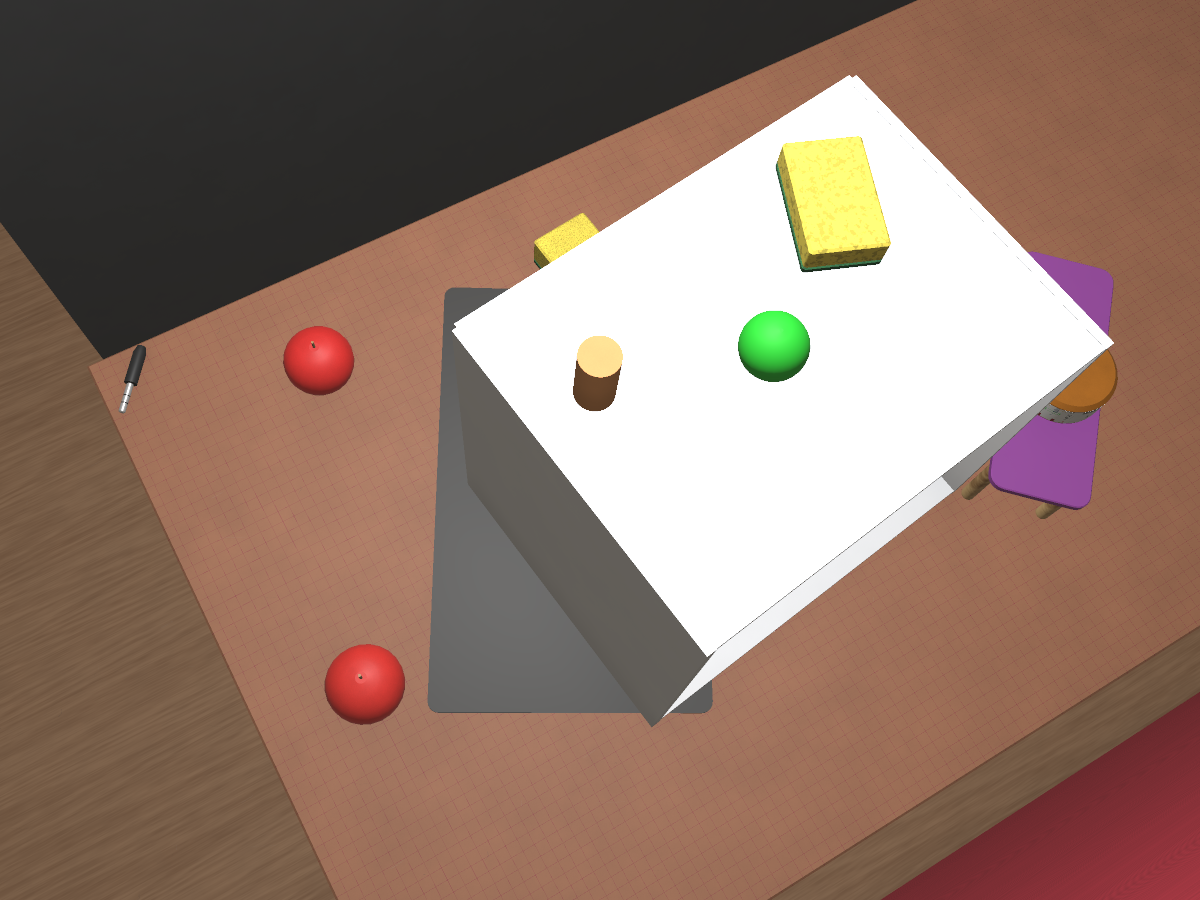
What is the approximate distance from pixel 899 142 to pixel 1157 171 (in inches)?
22.06

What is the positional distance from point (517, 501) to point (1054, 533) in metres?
0.534

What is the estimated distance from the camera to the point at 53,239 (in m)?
1.199

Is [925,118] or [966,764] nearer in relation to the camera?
[966,764]

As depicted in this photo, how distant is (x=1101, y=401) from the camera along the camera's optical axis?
1.066 m

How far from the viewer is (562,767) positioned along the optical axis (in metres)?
1.041

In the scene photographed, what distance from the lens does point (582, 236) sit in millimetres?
1182

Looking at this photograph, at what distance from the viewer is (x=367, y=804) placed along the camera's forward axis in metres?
1.019

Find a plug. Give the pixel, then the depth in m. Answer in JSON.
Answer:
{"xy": [133, 375], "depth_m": 1.130}

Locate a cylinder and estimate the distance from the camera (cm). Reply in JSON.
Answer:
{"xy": [597, 372], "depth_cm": 75.8}

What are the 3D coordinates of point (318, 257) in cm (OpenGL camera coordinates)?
(-34.7, 23.7, -147.6)

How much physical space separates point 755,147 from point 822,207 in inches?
3.30

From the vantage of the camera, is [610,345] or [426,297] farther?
[426,297]

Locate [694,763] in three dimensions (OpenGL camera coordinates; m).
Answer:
(0.083, -0.275, -1.050)

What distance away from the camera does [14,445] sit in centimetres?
179.0

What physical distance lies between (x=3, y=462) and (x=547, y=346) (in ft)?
4.204

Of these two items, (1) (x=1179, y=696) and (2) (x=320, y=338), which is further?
(1) (x=1179, y=696)

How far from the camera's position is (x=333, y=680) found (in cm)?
100.0

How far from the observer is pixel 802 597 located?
109.9cm
